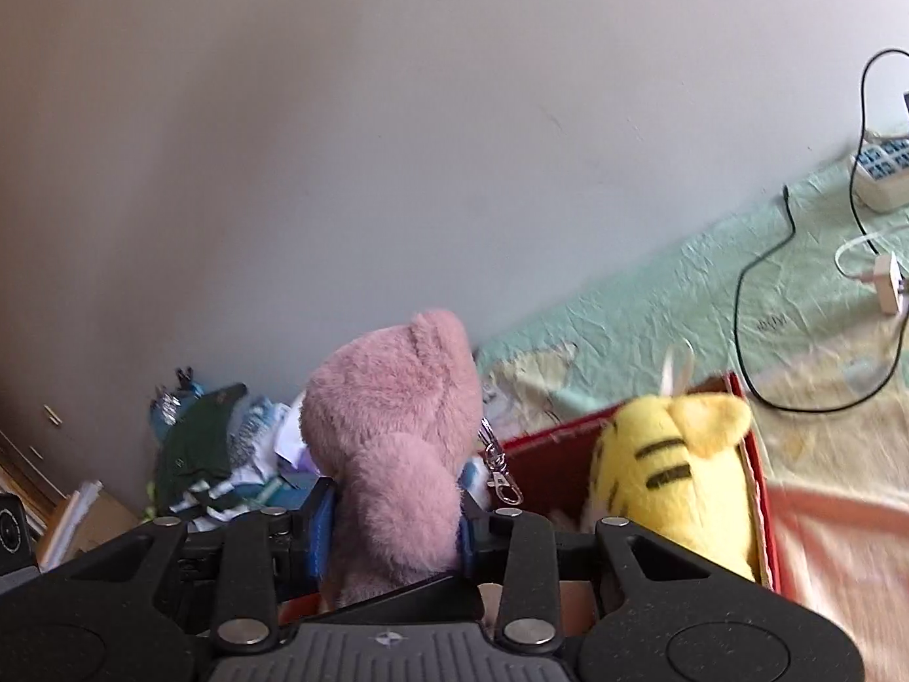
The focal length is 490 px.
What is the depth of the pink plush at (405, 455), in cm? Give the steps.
Physical size ≈ 4.3 cm
Edges: (319, 467), (473, 446)
Size in the image = √((473 − 319)² + (467 − 446)²) = 155 px
Distance = focal length × physical size / size in the image = 490 × 4.3 / 155 = 13.6 cm
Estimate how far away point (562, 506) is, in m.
0.272
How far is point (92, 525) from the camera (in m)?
1.016
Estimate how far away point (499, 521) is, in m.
0.099
